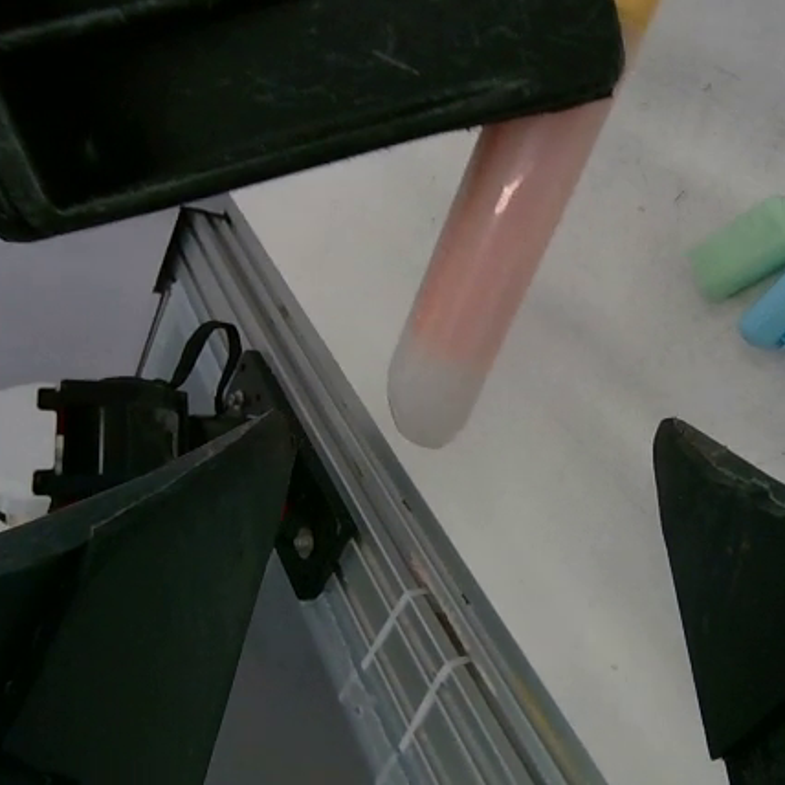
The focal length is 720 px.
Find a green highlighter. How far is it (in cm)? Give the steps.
Pixel: (767, 235)
Edges: (732, 221), (766, 276)
Span in pixels = √((766 − 732)² + (276 − 221)²) = 65 px
Actual span ≈ 2.3 cm
Depth = focal length × actual span ÷ span in pixels = 720 × 2.3 ÷ 65 = 25.5 cm
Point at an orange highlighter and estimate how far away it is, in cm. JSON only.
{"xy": [527, 162], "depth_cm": 10.9}
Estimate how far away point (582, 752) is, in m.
0.297
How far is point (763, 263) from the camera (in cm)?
24.6
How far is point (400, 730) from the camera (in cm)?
38.4
